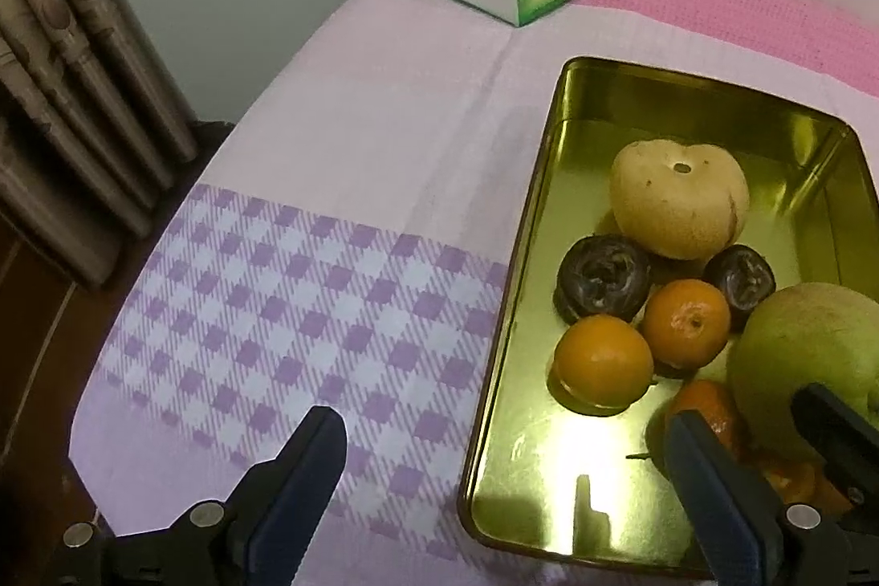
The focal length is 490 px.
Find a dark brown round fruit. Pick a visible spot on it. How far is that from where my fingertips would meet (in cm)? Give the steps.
Where the fingertips would meet: at (500, 407), depth ≈ 13.1 cm
Dark brown round fruit: at (605, 268), depth ≈ 20.5 cm
Forward = object depth - fingertip depth = 20.5 - 13.1 = 7.4 cm
Right of the fingertips ≈ 4.4 cm
Down from the fingertips ≈ -3.9 cm
Total distance = sqrt(forward^2 + right^2 + down^2) = sqrt(7.4^2 + 4.4^2 + (-3.9)^2) = 9.5 cm
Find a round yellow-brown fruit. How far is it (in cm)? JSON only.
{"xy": [681, 199], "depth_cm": 19.8}
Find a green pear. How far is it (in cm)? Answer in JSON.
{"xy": [824, 333], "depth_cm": 12.7}
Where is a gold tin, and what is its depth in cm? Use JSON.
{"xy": [551, 482], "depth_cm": 18.9}
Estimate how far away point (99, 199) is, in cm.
73.0
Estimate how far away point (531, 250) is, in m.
0.239
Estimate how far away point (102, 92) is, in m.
0.645
